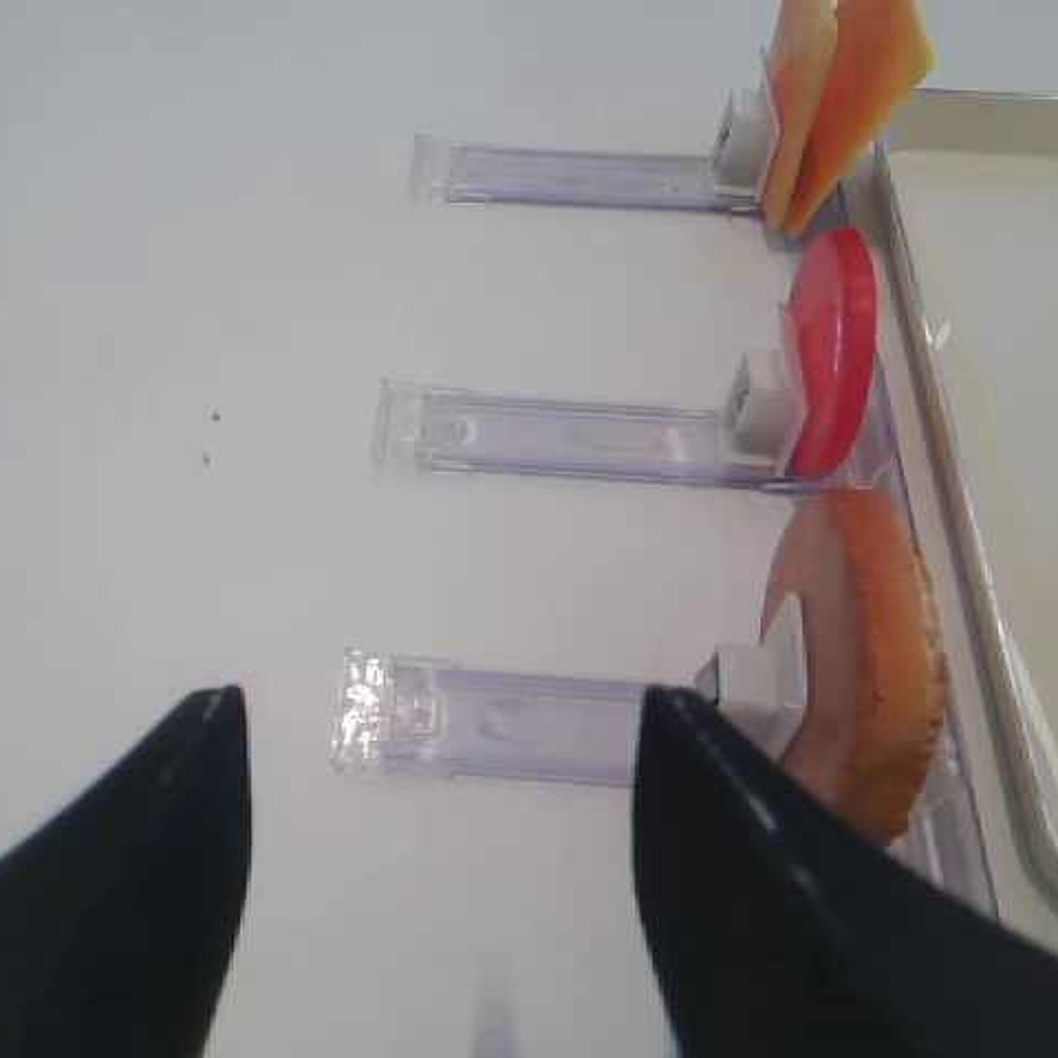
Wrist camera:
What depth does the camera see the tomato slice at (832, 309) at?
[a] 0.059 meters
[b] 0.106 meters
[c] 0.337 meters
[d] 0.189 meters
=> c
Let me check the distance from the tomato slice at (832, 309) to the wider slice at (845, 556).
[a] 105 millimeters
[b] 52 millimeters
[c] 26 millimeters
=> a
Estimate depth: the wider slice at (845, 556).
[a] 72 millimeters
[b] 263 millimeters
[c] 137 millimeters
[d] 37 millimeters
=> b
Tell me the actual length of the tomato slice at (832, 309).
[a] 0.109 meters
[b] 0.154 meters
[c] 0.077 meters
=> c
